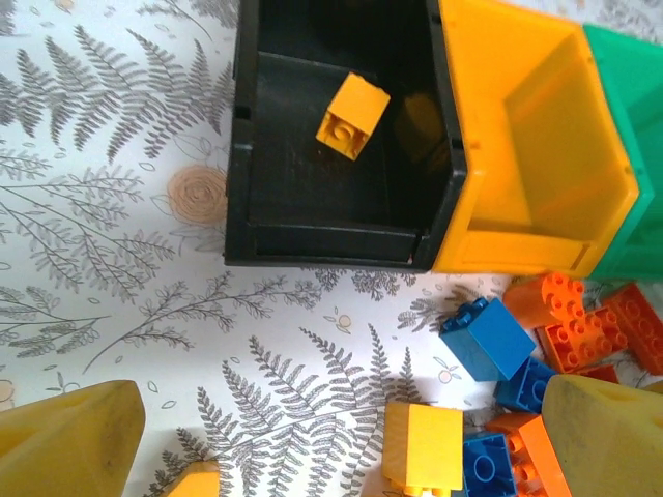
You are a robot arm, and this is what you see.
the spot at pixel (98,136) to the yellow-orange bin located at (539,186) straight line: 307 mm
